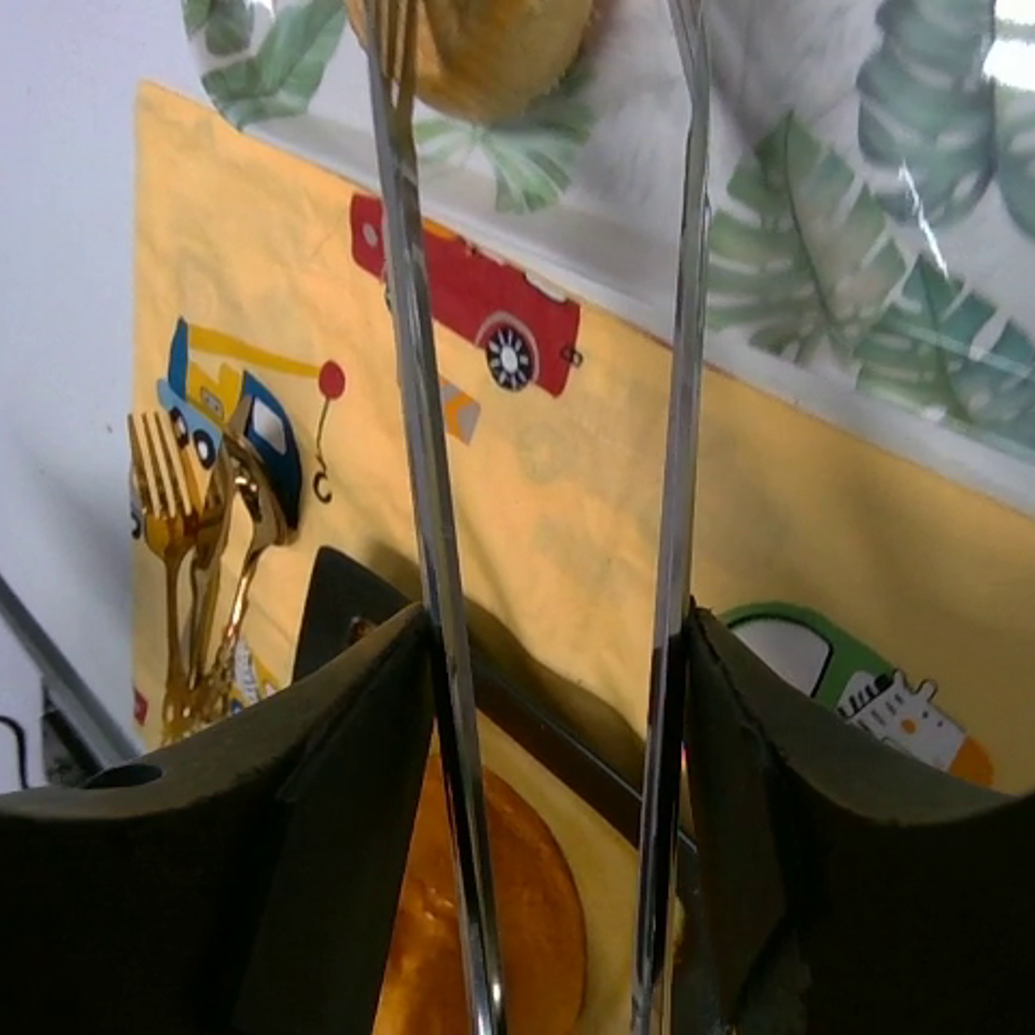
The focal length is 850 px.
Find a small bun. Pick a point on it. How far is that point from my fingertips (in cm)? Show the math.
Where the fingertips would meet: pixel (560, 624), depth ~ 14.9 cm
Small bun: pixel (477, 44), depth ~ 18.5 cm
Forward = object depth - fingertip depth = 18.5 - 14.9 = 3.6 cm
Right of the fingertips ~ -2.0 cm
Down from the fingertips ~ -12.4 cm
Straight-line distance = sqrt(forward**2 + right**2 + down**2) = sqrt(3.6**2 + (-2.0)**2 + (-12.4)**2) = 13.1 cm
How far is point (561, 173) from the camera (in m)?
0.219
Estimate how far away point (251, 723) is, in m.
0.092
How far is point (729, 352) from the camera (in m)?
0.204
